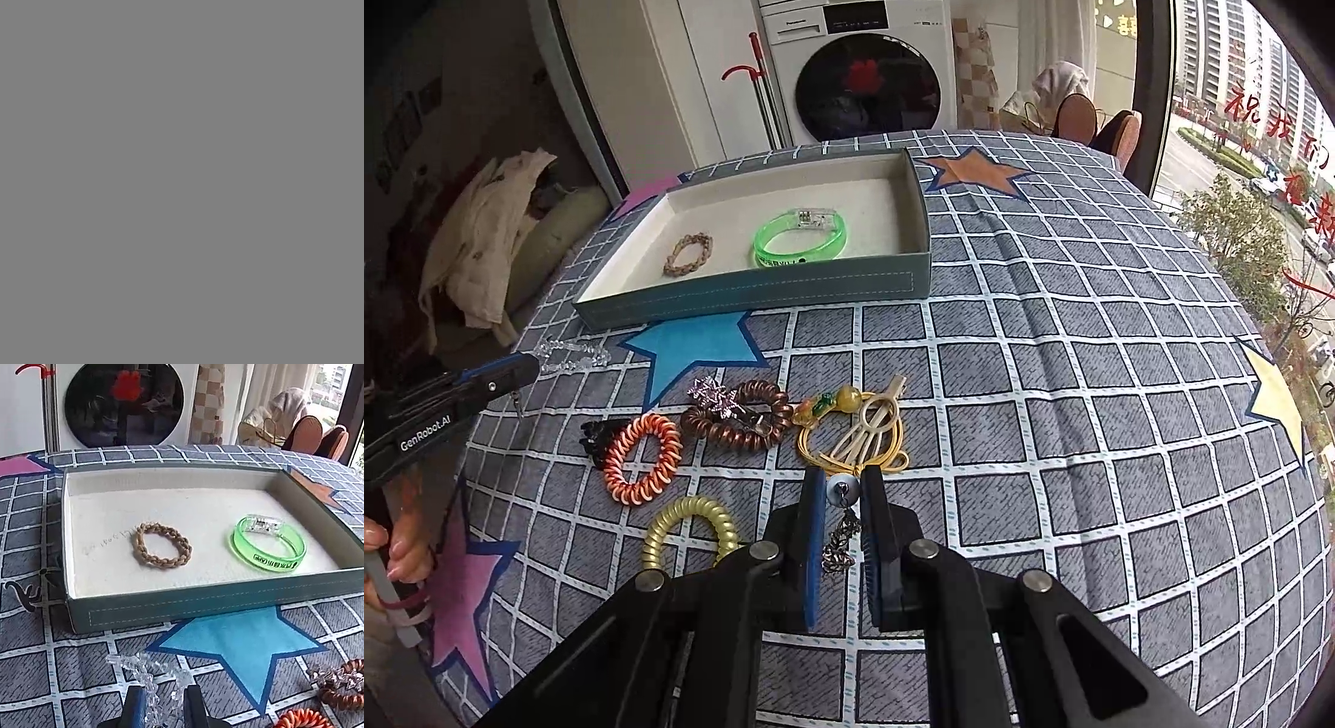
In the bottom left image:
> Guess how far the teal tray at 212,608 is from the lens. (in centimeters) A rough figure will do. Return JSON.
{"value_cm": 23}
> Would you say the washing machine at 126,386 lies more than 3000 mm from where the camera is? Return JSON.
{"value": false}
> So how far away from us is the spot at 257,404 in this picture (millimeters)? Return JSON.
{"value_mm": 1257}
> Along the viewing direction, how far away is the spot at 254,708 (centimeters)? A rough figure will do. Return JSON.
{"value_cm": 17}
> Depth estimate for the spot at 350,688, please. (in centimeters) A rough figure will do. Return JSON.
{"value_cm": 18}
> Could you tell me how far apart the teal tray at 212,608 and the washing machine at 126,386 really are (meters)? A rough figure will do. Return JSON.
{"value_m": 1.20}
